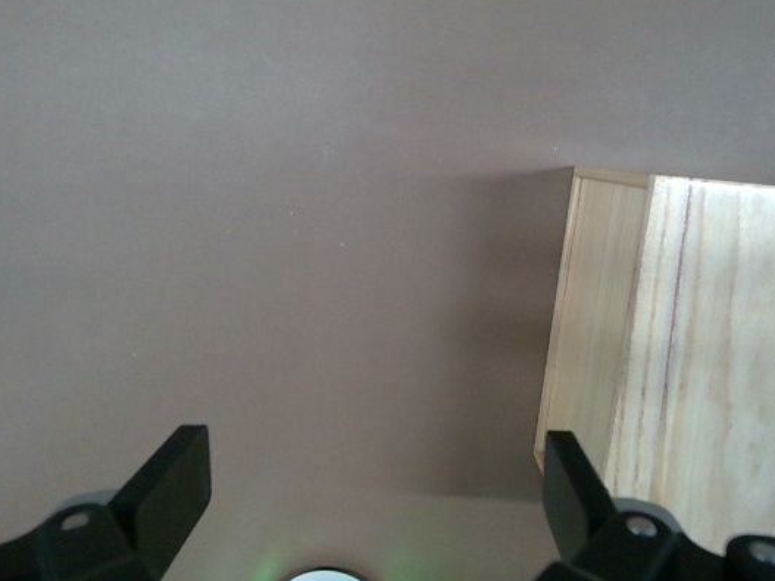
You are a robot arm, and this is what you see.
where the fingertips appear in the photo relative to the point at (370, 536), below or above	Above.
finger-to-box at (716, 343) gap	0.37 meters.
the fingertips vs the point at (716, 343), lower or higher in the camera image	Lower.
